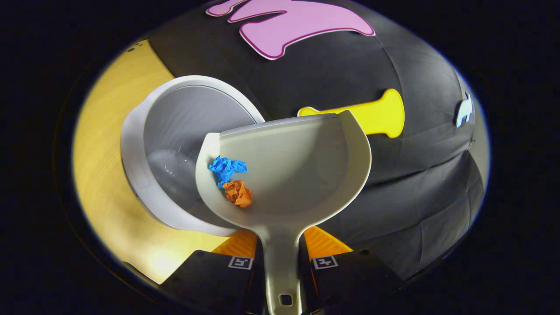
Prompt: Does the point at (316, 141) appear deeper in the image than the point at (247, 61)? Answer yes or no.
Response: no

Prompt: Camera distance of the point at (214, 258) in centimetres? Number only.
Response: 5.8

Prompt: The point at (288, 92) is how far from the camera in centimetres? Number only.
Response: 29.5

